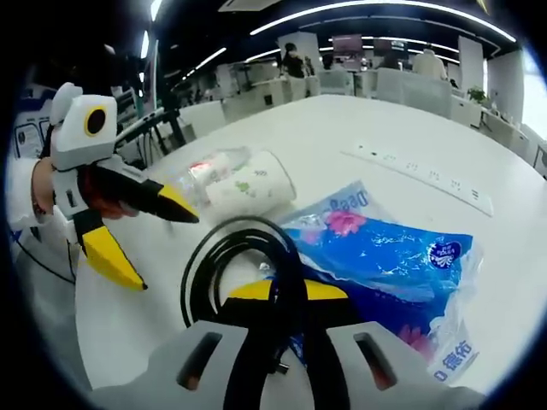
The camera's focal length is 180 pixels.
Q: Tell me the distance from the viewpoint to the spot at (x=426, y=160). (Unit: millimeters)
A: In camera coordinates, the spot at (x=426, y=160) has a depth of 245 mm.
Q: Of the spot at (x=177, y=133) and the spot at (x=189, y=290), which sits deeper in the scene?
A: When the spot at (x=177, y=133) and the spot at (x=189, y=290) are compared by camera distance, the farther is the spot at (x=177, y=133).
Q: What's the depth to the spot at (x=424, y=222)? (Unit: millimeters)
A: The spot at (x=424, y=222) sits 156 mm from the camera.
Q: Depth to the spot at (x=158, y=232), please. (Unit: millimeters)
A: Looking through the camera, the spot at (x=158, y=232) is about 213 mm away.
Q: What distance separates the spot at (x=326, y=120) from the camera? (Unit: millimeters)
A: In this image, the depth of the spot at (x=326, y=120) is roughly 456 mm.
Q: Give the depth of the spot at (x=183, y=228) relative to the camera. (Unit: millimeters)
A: In camera coordinates, the spot at (x=183, y=228) has a depth of 214 mm.
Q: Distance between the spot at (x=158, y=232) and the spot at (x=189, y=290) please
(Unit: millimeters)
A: Measured in 3D, the distance from the spot at (x=158, y=232) to the spot at (x=189, y=290) is 124 mm.
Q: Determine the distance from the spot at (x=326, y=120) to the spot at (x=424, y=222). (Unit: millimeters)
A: The estimated distance from the spot at (x=424, y=222) to the spot at (x=326, y=120) is 389 mm.
